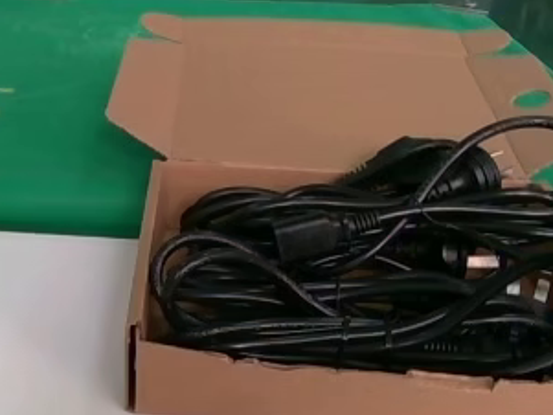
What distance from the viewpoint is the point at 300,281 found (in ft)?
1.266

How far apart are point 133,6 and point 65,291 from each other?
0.585 metres

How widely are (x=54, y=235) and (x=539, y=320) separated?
0.287 metres

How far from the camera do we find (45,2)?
89.4 cm

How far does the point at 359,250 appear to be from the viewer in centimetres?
39.7

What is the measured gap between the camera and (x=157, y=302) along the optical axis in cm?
35.1

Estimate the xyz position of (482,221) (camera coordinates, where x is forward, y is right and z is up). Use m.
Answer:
(0.394, 0.104, -0.008)

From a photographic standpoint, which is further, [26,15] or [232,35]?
[26,15]

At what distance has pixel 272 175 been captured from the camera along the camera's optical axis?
1.559 feet

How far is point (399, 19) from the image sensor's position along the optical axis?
929mm

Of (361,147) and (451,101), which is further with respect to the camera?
(451,101)

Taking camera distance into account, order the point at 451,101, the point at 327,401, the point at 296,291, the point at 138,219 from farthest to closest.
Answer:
the point at 451,101 → the point at 138,219 → the point at 296,291 → the point at 327,401

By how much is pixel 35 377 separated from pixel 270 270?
0.129 meters

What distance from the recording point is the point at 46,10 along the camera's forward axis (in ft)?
2.836

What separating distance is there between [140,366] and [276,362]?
68mm

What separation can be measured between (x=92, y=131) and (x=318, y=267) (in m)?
0.267

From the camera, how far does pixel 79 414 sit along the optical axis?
32.6 centimetres

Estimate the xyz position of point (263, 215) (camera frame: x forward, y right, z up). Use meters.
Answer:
(0.395, -0.008, -0.005)

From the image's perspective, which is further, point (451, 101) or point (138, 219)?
point (451, 101)

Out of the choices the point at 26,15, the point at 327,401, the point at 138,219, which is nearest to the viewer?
the point at 327,401

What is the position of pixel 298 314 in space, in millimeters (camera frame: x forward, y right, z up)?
(361, 10, -53)

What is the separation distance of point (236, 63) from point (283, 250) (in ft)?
0.816

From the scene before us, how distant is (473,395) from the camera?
322mm
